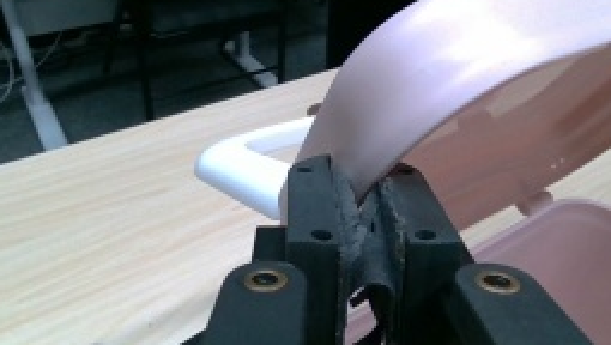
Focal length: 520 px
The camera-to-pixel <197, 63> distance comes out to 2000 millimeters.
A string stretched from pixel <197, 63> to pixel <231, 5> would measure 663 millimeters.
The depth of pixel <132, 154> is 516 millimeters.
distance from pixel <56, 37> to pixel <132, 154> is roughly 1451 millimeters
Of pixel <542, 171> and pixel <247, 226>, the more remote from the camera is pixel <247, 226>.
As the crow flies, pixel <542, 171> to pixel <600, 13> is 186 millimeters.
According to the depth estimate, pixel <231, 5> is 1375 millimeters from the camera.
